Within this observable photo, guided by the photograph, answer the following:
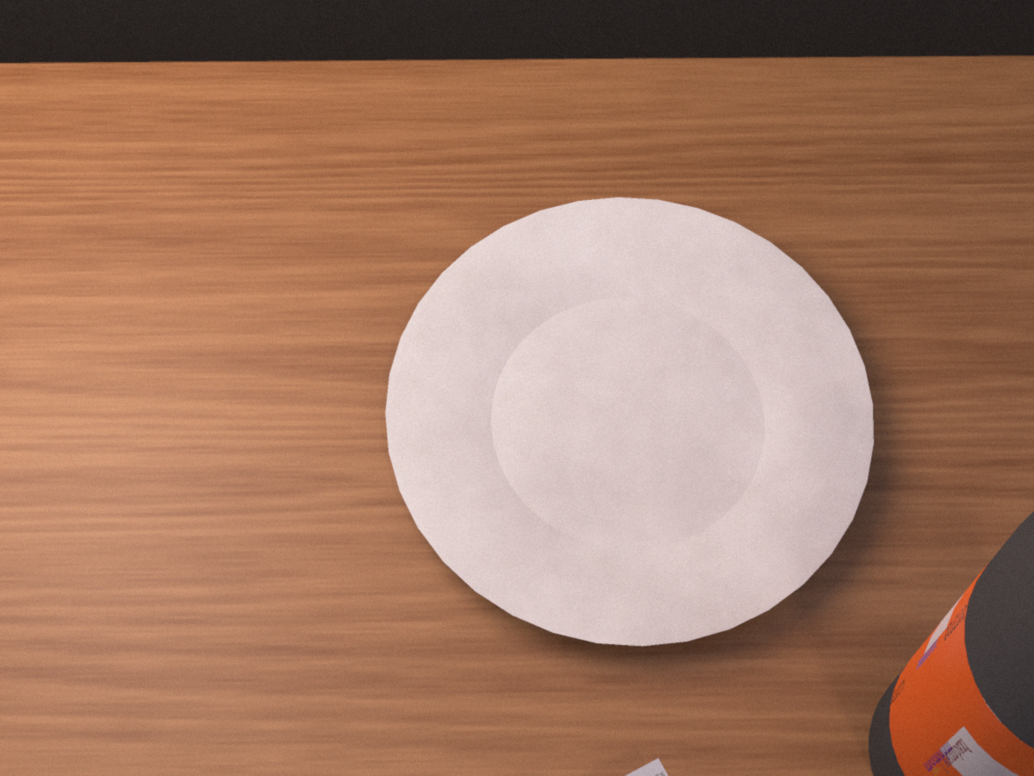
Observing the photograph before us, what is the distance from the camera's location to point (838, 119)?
0.768m

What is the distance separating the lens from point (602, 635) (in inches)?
25.70

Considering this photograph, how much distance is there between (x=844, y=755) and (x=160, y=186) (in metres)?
0.377

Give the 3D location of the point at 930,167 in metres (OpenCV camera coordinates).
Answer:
(0.184, -0.098, 0.757)

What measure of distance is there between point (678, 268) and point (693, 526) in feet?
0.374

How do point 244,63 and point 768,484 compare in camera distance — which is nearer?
point 768,484

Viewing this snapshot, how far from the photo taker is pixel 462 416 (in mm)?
697

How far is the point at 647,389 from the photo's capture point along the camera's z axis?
0.708 m

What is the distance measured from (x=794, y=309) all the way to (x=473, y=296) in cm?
13.4

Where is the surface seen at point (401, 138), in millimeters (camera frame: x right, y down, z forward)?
(-52, -112, 762)

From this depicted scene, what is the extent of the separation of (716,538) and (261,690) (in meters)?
0.188

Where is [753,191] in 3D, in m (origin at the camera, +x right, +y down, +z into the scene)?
(0.104, -0.086, 0.752)

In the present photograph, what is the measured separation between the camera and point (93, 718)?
2.145 feet

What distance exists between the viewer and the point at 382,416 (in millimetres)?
706

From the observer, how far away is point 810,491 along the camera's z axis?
681 millimetres

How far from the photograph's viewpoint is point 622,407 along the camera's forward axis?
2.311 feet

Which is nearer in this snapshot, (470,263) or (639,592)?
(639,592)

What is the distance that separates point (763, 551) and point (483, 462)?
0.117 metres

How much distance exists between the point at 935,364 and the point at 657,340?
4.63 inches

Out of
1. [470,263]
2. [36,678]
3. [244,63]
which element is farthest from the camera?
[244,63]

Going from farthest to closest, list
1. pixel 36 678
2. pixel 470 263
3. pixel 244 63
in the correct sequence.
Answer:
1. pixel 244 63
2. pixel 470 263
3. pixel 36 678

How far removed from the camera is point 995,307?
28.70 inches
